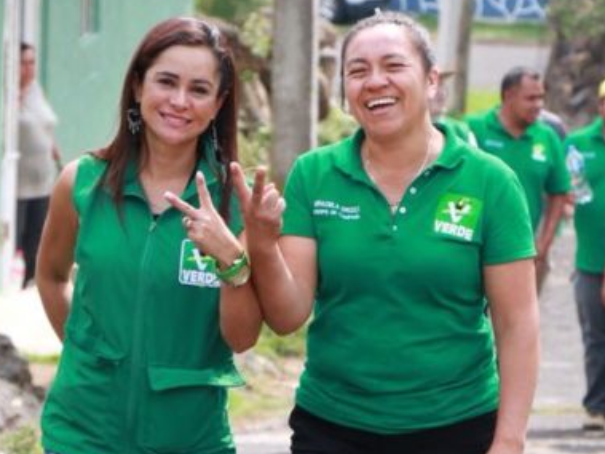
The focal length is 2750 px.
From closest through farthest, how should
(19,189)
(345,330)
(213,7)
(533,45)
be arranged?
(345,330) → (19,189) → (213,7) → (533,45)

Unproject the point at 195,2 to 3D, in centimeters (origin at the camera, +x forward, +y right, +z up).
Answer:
(2924, -113, 238)

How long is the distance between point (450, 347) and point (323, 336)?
27 cm

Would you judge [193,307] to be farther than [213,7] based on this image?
No

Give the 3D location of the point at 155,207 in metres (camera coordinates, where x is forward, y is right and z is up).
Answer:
(5.93, -0.32, 0.04)

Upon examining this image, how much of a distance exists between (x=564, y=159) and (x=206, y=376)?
9054 millimetres

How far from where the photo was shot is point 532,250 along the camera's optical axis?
19.1 ft

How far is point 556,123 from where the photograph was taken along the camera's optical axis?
1530cm

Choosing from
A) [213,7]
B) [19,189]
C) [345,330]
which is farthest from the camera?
[213,7]

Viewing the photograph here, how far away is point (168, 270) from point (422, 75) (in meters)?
0.68

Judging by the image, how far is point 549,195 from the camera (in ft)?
48.3

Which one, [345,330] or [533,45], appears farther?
[533,45]

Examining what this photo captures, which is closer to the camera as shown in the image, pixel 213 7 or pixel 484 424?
pixel 484 424

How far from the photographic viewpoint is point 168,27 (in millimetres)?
6011

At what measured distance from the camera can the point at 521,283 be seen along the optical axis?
228 inches

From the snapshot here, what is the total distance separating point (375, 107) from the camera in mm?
5795

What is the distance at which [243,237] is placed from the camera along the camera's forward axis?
5.73 m

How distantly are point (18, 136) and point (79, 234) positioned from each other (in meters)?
14.3

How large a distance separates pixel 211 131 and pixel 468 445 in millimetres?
923

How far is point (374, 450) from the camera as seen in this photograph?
5744mm

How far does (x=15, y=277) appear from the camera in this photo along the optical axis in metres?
20.6

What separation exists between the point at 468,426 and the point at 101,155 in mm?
1019

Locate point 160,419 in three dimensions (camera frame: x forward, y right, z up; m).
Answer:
(5.85, -0.30, -0.41)
